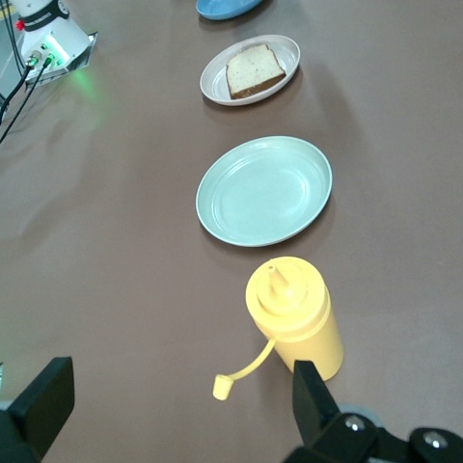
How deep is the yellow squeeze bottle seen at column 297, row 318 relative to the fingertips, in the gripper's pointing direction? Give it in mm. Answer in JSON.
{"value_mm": 105}
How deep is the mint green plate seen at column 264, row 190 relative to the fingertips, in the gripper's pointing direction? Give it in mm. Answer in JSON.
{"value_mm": 401}
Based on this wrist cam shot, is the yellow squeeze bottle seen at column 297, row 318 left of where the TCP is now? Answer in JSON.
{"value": false}
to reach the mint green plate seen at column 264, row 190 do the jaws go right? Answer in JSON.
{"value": true}
